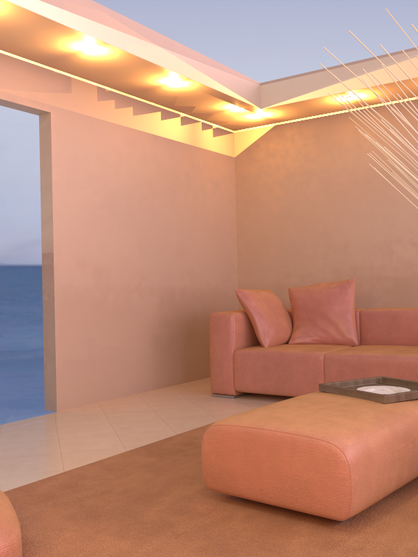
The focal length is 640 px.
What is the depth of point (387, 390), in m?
2.971
